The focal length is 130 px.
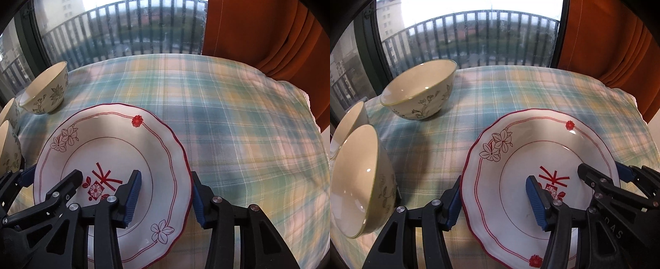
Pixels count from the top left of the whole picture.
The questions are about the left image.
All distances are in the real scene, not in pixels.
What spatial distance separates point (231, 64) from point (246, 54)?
61mm

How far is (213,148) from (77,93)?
10.22 inches

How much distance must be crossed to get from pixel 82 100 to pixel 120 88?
7.5 cm

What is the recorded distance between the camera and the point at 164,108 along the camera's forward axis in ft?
0.595

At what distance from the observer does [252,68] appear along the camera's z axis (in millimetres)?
247

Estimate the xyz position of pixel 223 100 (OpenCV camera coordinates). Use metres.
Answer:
(0.095, -0.057, 0.195)

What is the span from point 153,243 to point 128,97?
7.55 inches

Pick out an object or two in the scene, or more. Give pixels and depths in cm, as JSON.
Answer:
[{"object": "plaid-covered bench", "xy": [239, 123], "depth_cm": 17.0}]

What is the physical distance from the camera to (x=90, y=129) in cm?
13.6

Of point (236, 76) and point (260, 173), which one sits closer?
point (260, 173)

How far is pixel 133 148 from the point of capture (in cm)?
13.3

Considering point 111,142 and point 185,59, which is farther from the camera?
point 185,59

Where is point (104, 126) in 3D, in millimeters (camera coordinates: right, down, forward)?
(-70, -9, 138)

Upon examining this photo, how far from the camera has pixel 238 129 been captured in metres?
0.164

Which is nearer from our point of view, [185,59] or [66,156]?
[66,156]

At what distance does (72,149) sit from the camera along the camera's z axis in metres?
0.128

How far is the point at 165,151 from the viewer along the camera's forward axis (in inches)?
4.55

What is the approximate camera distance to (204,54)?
0.959 feet
